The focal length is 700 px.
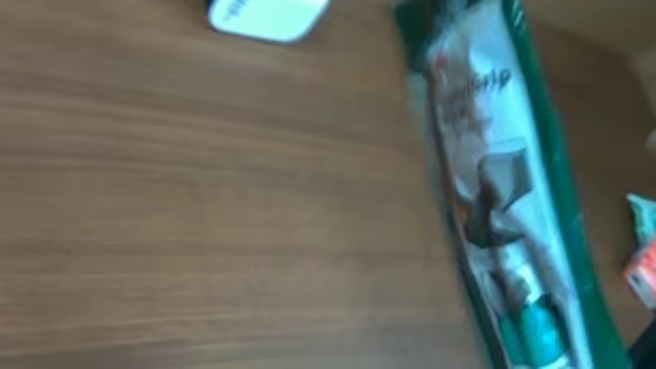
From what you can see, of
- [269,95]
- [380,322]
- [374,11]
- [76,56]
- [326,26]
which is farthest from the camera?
[374,11]

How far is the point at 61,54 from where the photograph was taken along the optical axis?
0.44m

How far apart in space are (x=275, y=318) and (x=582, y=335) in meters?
0.24

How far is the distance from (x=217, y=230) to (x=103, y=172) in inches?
3.02

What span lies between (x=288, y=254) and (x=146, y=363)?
4.90 inches

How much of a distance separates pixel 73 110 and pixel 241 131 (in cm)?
11.5

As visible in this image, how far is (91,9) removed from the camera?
0.47 m

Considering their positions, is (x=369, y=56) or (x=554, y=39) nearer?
(x=369, y=56)

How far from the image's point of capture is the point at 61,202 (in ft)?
1.31

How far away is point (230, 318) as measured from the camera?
16.79 inches

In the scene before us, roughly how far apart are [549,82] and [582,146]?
0.283 feet

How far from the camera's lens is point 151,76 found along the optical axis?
0.47 meters

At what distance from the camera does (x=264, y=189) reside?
486mm

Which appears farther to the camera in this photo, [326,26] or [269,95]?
[326,26]

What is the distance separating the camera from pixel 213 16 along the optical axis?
517 millimetres

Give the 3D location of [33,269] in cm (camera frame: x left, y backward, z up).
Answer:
(15.1, -37.3, -4.4)

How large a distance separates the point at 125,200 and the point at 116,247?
31 millimetres

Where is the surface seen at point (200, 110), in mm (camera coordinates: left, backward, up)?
(86, -484, 51)

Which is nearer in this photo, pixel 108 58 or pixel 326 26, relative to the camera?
pixel 108 58

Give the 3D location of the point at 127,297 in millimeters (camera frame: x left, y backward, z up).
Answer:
(110, -396, -62)

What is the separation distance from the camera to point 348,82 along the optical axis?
59.2cm

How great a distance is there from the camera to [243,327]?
16.91 inches

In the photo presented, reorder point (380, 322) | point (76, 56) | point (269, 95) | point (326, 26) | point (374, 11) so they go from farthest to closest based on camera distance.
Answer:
point (374, 11) → point (326, 26) → point (269, 95) → point (380, 322) → point (76, 56)
